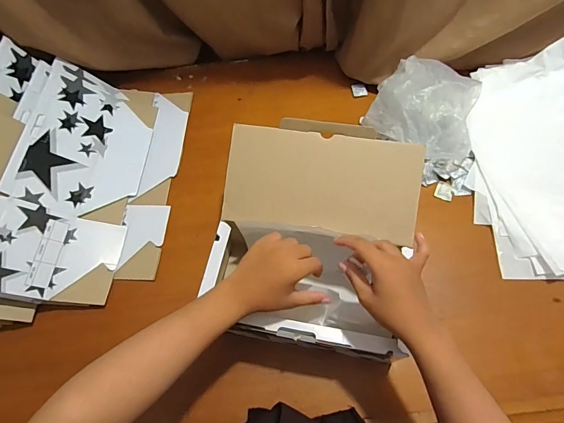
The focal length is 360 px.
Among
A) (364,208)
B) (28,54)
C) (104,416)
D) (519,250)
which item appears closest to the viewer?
(104,416)

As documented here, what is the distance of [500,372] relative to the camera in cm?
49.0

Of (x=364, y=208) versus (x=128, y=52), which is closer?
(x=364, y=208)

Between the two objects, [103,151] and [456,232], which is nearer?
[456,232]

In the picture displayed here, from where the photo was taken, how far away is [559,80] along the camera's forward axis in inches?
26.21

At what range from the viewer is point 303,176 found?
533 mm

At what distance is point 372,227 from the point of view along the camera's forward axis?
1.696 feet

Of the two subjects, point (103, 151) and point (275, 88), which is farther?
point (275, 88)

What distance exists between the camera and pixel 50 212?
1.956 ft

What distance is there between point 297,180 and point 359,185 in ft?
0.297

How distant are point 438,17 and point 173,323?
25.92 inches

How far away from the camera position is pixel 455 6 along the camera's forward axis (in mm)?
628

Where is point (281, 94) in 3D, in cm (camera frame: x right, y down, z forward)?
(0.0, -25.1, 77.3)

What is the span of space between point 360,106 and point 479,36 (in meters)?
0.242

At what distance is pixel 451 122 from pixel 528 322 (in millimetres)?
328

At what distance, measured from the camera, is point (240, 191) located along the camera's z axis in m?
0.542

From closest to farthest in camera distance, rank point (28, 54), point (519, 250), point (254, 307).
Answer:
point (254, 307), point (519, 250), point (28, 54)

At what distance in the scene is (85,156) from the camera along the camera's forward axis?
0.665 metres

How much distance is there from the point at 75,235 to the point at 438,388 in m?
0.581

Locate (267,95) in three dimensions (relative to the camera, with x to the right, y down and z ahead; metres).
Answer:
(-0.030, -0.249, 0.774)

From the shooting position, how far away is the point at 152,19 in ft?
2.374

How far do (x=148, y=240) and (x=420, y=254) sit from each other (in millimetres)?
451

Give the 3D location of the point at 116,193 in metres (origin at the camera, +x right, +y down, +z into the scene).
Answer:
(-0.305, -0.033, 0.665)
